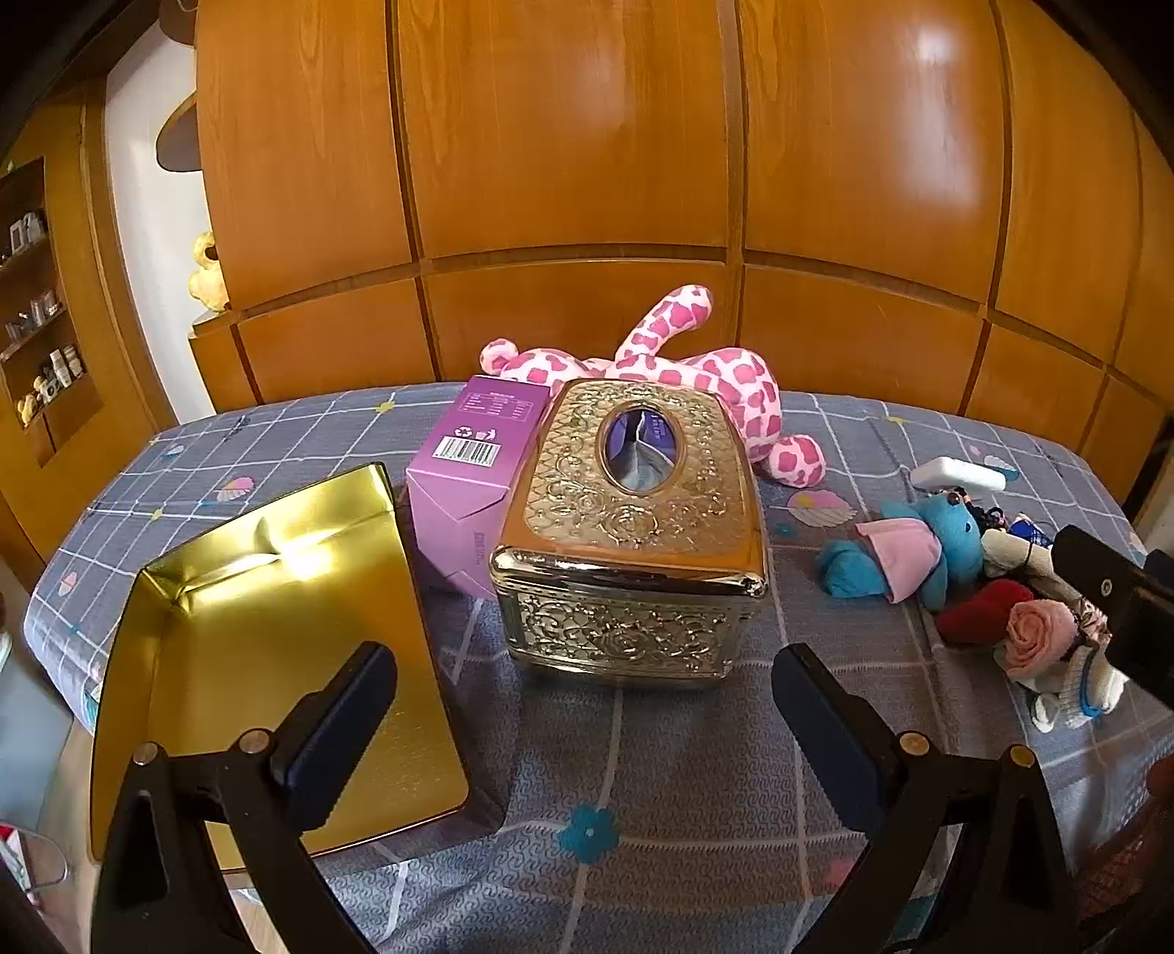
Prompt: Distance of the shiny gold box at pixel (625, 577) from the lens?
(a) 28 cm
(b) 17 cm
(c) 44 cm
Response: (b) 17 cm

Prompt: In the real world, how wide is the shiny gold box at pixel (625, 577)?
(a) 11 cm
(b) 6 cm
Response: (a) 11 cm

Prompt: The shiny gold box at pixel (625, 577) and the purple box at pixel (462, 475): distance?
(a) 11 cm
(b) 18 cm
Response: (a) 11 cm

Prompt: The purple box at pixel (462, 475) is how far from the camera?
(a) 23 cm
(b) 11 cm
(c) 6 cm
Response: (a) 23 cm

